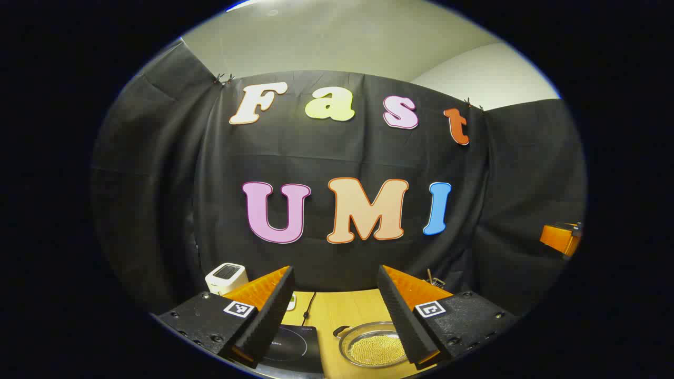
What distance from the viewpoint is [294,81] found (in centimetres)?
70.3

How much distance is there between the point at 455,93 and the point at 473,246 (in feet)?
3.99

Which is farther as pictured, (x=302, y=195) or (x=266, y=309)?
(x=302, y=195)

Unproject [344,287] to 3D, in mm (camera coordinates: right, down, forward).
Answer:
(34, 514, 686)

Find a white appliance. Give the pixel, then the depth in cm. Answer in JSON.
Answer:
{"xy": [226, 276], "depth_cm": 45.8}

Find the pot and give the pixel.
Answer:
(370, 345)

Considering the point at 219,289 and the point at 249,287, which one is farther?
the point at 219,289

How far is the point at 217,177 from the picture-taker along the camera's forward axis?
66.8 centimetres

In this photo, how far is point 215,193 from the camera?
0.66 meters

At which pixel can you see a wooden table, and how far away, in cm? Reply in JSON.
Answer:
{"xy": [350, 308], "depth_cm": 55.5}

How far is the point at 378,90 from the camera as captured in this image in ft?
2.35

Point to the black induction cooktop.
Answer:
(295,345)

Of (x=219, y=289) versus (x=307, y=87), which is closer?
(x=219, y=289)

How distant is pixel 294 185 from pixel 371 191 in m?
0.32

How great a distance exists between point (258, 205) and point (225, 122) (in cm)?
54.8

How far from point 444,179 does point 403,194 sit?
249 millimetres

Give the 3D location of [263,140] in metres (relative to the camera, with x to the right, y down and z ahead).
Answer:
(-0.335, -0.267, 0.684)

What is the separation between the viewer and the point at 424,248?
69.6 cm

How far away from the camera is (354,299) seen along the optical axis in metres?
0.62

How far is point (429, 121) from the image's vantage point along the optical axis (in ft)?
2.33

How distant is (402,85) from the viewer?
0.72m
